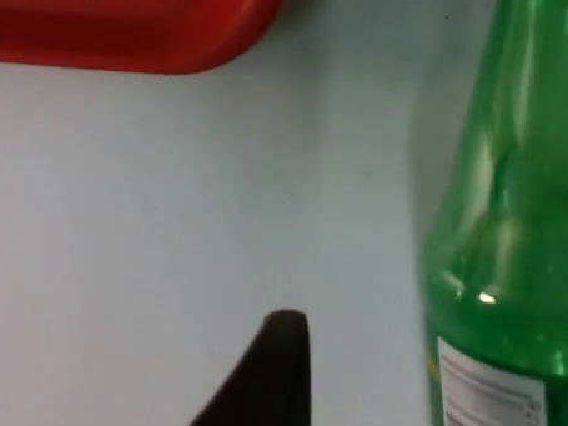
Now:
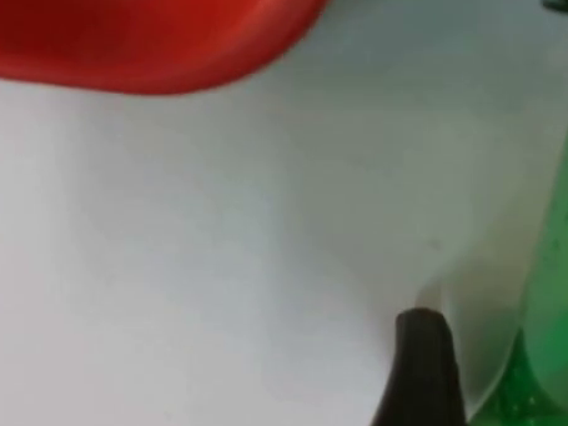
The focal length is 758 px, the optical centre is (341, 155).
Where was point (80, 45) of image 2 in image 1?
[144, 51]
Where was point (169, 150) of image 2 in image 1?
[200, 120]
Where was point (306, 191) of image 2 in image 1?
[289, 143]
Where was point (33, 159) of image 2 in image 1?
[114, 130]
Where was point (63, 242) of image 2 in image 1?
[133, 186]
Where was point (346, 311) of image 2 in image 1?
[320, 225]
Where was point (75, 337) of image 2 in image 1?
[142, 252]
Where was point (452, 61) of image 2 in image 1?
[375, 52]
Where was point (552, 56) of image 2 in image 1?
[437, 45]
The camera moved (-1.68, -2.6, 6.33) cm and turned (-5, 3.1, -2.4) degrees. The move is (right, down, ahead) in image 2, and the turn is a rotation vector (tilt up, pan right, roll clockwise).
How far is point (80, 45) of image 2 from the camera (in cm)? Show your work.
Same point in image 1: (144, 51)
Lens distortion: small
Corrected for the turn = (144, 51) rotated by (5, -3.1, 2.4) degrees = (102, -29)
Disparity in y = -29 − 45 = -74 px
Pixels from centre = -29 − 155 = -184 px
Depth = (focal length × move down − pixels from centre × move ahead) ÷ disparity = (758 × (-2.6) − (-184) × 6.33) ÷ (-74) = (-1970.8 − (-1164.72)) ÷ (-74) = -806.08 ÷ (-74) = 10.9 cm
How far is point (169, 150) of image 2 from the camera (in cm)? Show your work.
Same point in image 1: (200, 120)
Lens distortion: small
Corrected for the turn = (200, 120) rotated by (5, -3.1, 2.4) degrees = (159, 46)
Disparity in y = 46 − 150 = -104 px
Pixels from centre = 46 − 155 = -109 px
Depth = (focal length × move down − pixels from centre × move ahead) ÷ disparity = (758 × (-2.6) − (-109) × 6.33) ÷ (-104) = (-1970.8 − (-689.97)) ÷ (-104) = -1280.83 ÷ (-104) = 12.3 cm
